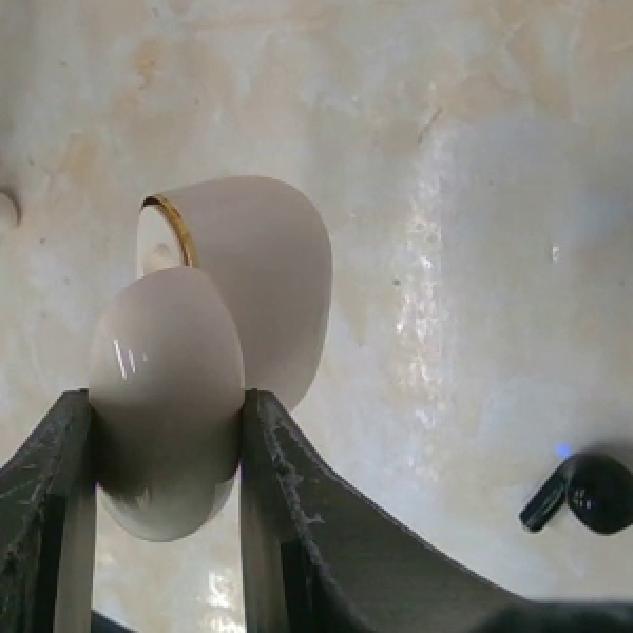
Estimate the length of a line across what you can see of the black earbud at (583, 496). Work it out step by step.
True size ~ 1.5 cm
Opposite edges: (583, 521), (585, 454)
Size in pixels = sqrt((585 - 583)**2 + (521 - 454)**2) = 67 px
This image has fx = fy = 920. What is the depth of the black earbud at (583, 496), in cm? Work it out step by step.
Depth = focal length * true size / size in pixels = 920 * 1.5 / 67 = 20.6 cm
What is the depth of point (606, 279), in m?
0.196
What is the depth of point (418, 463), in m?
0.239
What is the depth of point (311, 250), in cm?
15.1
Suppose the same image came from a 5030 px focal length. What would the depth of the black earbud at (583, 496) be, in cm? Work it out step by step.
Depth = focal length * true size / size in pixels = 5030 * 1.5 / 67 = 112.6 cm
